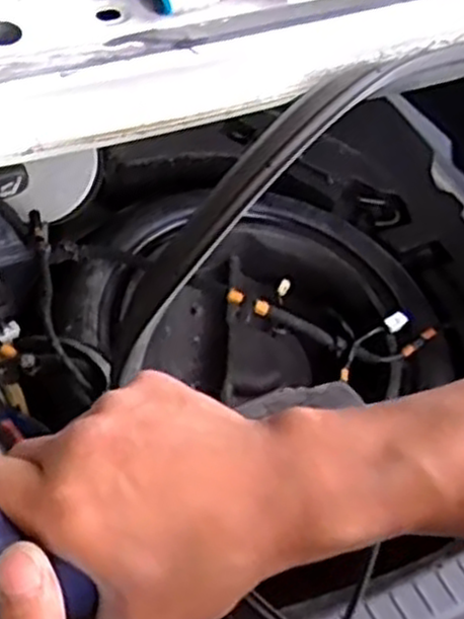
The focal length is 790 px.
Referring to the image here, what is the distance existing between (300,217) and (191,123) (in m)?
0.742

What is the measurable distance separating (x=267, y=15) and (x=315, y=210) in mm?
744

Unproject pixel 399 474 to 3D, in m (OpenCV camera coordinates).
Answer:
(0.062, 0.061, 0.310)

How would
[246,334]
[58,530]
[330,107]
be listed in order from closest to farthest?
[58,530], [330,107], [246,334]

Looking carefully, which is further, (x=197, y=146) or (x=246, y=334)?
(x=197, y=146)

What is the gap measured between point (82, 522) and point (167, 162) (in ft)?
3.310

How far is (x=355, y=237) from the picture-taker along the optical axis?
1.238 m

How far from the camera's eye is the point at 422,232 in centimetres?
127.2

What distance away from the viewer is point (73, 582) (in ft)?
1.043

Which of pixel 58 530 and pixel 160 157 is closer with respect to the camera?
pixel 58 530

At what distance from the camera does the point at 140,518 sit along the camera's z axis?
29.9 cm

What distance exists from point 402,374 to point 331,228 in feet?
0.827

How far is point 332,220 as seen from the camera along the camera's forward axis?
1247mm

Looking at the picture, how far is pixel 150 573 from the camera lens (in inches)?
11.84

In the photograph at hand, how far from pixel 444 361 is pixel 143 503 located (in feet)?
2.992

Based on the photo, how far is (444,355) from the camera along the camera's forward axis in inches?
45.32

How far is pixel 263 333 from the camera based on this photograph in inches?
46.57

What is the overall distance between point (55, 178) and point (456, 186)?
69.0 centimetres

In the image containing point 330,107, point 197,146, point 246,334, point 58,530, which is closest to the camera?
point 58,530

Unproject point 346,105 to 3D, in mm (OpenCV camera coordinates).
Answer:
(78, -138, 530)

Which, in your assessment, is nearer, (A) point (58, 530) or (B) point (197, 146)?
(A) point (58, 530)

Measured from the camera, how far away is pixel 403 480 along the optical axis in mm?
310

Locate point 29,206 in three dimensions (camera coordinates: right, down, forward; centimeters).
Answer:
(-29.7, -15.1, 113.0)
